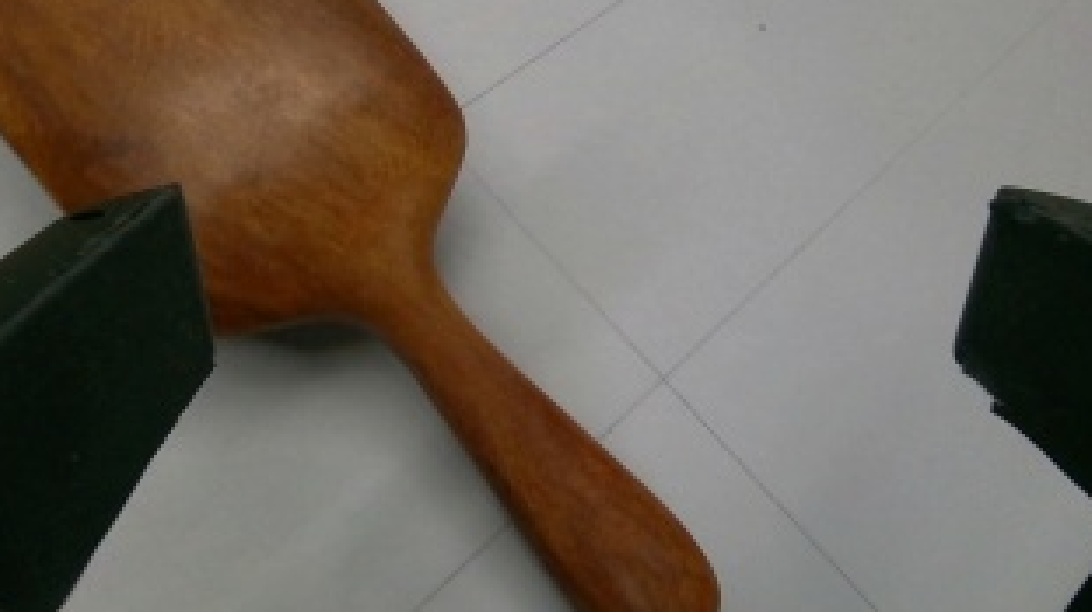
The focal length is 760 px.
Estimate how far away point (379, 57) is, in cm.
16.8
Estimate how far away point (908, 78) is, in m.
0.235
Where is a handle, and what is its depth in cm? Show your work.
Pixel: (624, 561)
Edge pixels: (508, 506), (589, 439)
Apparent span = √((589 − 508)² + (506 − 439)²) = 105 px
Real span ≈ 2.2 cm
Depth = focal length × real span ÷ apparent span = 760 × 2.2 ÷ 105 = 15.9 cm
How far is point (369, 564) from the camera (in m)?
0.168
